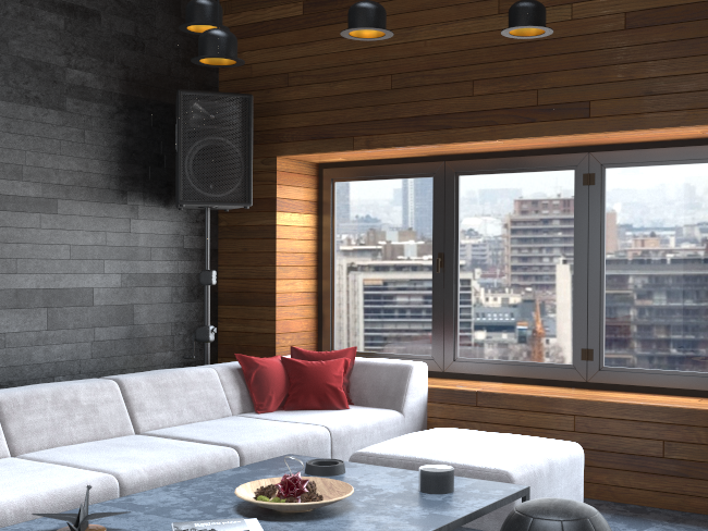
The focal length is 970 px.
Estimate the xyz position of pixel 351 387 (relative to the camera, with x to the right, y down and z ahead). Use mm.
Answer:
(-15, 717, 5639)

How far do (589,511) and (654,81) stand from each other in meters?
2.66

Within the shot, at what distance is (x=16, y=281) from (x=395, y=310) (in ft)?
7.75

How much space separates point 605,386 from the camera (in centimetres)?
554

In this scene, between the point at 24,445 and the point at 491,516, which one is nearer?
the point at 491,516

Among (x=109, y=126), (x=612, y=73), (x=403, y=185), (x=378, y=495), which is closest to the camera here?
(x=378, y=495)

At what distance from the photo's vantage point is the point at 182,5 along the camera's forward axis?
6330mm

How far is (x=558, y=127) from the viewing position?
206 inches

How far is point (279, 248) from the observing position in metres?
6.35

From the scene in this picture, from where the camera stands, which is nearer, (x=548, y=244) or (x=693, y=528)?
(x=693, y=528)

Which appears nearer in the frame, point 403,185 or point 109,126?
point 109,126

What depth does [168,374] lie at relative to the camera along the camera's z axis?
499cm

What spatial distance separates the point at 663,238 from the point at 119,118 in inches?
129

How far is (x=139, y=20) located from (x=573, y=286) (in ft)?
10.2

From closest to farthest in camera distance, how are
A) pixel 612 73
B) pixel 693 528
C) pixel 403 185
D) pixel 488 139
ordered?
pixel 693 528, pixel 612 73, pixel 488 139, pixel 403 185

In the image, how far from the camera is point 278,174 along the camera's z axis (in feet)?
20.8

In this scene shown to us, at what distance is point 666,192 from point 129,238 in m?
3.18

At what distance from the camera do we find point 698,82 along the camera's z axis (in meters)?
4.81

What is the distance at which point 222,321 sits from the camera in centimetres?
658

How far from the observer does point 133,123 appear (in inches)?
236

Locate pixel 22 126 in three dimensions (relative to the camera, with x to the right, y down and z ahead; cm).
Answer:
(-179, -75, 532)

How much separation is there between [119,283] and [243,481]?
2583 millimetres

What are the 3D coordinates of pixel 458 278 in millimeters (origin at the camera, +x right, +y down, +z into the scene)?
(659, 80, 6093)
